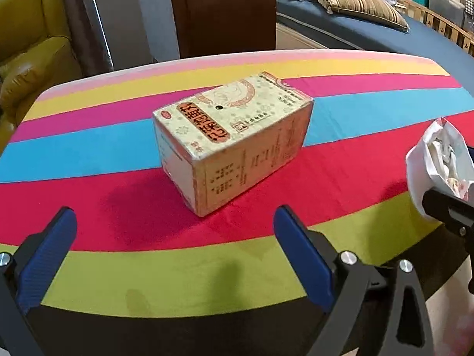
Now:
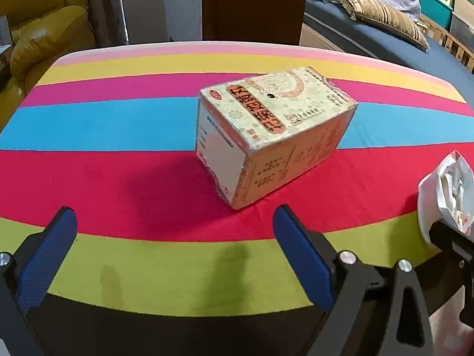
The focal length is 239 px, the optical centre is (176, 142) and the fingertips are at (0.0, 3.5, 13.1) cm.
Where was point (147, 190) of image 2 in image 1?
[124, 207]
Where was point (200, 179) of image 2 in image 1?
[169, 192]
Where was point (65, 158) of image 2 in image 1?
[51, 185]
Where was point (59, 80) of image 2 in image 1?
[42, 114]
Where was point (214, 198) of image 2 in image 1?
[182, 208]
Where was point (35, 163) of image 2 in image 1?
[26, 192]
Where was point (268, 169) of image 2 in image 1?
[221, 176]
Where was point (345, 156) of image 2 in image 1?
[314, 152]
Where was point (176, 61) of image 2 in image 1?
[143, 84]
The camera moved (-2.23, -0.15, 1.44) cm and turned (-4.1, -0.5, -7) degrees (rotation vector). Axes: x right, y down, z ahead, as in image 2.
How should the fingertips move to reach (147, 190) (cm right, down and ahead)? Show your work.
Same point in image 1: (124, 207)
Lens distortion: too large to triangulate
Estimated depth ≈ 15.0 cm
Right of the camera = (x − centre x) × depth ÷ focal length = (147 − 176) × 15.0 ÷ 239 = -1.8 cm
Down from the camera = (y − centre y) × depth ÷ focal length = (190 − 142) × 15.0 ÷ 239 = 3.0 cm
Offset = (right, down, depth) − fingertips = (-1.8, 3.0, 15.0) − (0.0, 3.5, 13.1) = (-1.8, -0.5, 1.9) cm
If I closed now, would that point be between the fingertips? no
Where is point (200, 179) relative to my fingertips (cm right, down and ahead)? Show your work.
Same point in image 1: (169, 192)
Lens distortion: small
Without the rotation = (169, 192) rotated by (4.1, 0.5, 7) degrees = (166, 173)
Parallax in x = 166 − 200 = -34 px
Pixels from centre = 166 − 176 = -10 px
Depth = (focal length × move right − pixels from centre × move ahead) ÷ parallax = (239 × (-2.23) − (-10) × 1.44) ÷ (-34) = (-532.97 − (-14.4)) ÷ (-34) = -518.57 ÷ (-34) = 15.3 cm
Right of the camera = (x − centre x) × depth ÷ focal length = (200 − 176) × 15.3 ÷ 239 = 1.5 cm
Down from the camera = (y − centre y) × depth ÷ focal length = (179 − 142) × 15.3 ÷ 239 = 2.4 cm
Offset = (right, down, depth) − fingertips = (1.5, 2.4, 15.3) − (0.0, 3.5, 13.1) = (1.5, -1.1, 2.2) cm
If I closed now, would that point be between the fingertips? no
